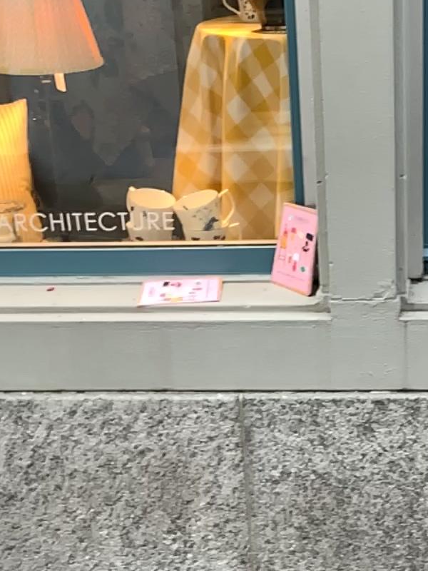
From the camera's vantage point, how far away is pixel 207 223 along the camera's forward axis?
2.37 m

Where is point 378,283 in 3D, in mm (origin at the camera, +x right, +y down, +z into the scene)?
(286, -6, 1969)

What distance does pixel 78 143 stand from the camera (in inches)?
152

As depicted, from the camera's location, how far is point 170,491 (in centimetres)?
211

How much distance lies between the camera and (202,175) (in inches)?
98.7

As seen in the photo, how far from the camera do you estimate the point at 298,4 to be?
6.05 feet

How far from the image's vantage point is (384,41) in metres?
1.90

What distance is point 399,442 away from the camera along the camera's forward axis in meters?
2.01

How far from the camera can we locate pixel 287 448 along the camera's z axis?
2.05 m

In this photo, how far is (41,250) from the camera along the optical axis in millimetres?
2285
